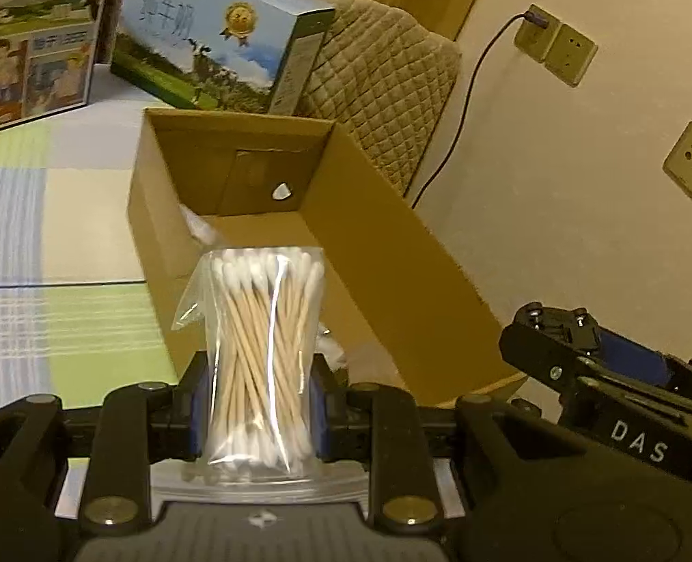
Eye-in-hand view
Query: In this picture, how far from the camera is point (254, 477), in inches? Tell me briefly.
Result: Measured from the camera, point (254, 477) is 4.7 inches away.
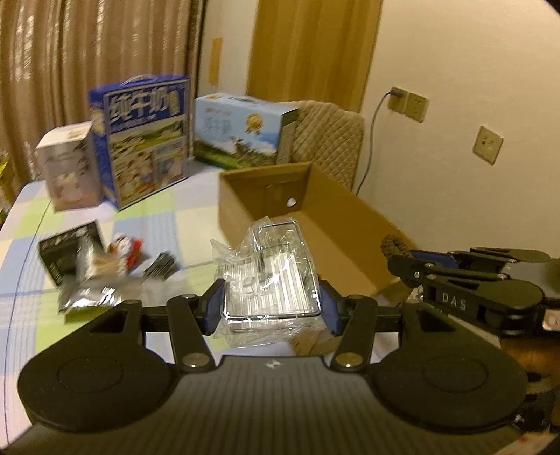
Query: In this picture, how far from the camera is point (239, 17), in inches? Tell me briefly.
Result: Measured from the camera, point (239, 17) is 28.1 inches away.
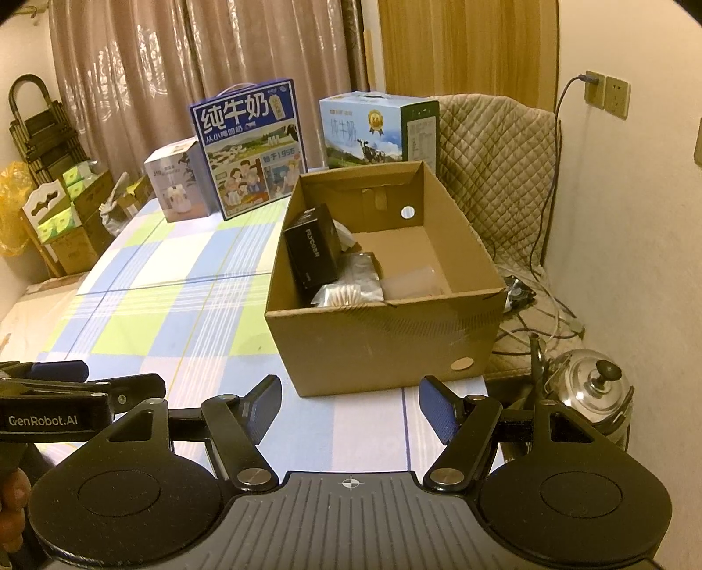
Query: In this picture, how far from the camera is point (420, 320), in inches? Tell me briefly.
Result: Measured from the camera, point (420, 320) is 11.0 inches away.
